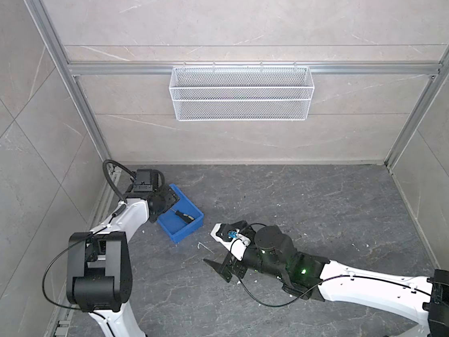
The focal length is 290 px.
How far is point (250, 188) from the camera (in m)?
1.15
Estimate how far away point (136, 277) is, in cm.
92.3
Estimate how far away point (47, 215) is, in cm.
85.9
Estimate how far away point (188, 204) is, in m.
1.02
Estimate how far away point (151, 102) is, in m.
1.05
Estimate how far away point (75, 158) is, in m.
1.02
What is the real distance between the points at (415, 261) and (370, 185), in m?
0.33
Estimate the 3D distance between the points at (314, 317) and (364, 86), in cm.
76.8
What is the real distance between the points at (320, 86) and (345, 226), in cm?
49.5
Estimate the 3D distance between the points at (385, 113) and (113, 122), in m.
1.02
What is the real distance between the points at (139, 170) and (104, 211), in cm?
43.1
